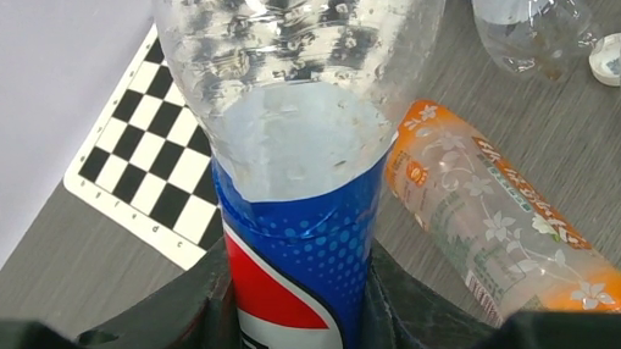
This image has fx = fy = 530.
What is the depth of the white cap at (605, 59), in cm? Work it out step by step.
Actual size ≈ 3.0 cm
Edge pixels: (603, 84), (608, 35)
Size in the image = √((608 − 603)² + (84 − 35)²) = 49 px
Distance from the camera = focal length × actual size ÷ size in the image = 530 × 3.0 ÷ 49 = 32.4 cm
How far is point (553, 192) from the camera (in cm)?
31.0
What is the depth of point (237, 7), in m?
0.085
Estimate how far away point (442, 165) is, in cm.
28.7
